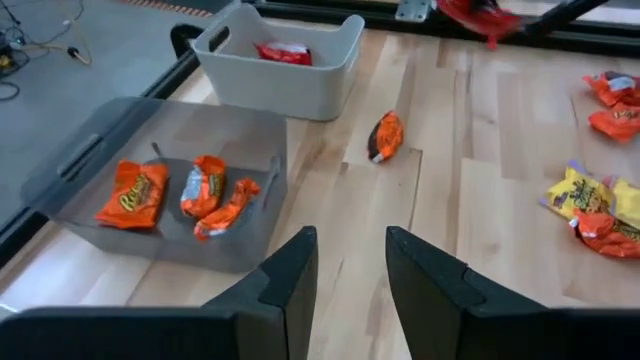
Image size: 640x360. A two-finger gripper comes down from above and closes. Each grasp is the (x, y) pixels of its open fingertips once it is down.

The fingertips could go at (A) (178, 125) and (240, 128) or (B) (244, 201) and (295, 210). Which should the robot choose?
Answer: B

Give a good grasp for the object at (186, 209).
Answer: [[181, 185], [234, 199]]

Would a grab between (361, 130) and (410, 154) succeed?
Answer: Yes

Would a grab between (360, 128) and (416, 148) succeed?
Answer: Yes

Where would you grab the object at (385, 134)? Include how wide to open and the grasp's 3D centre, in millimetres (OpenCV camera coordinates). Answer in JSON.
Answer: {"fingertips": [[364, 130], [410, 148]], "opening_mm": 60, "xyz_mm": [76, -53, 387]}

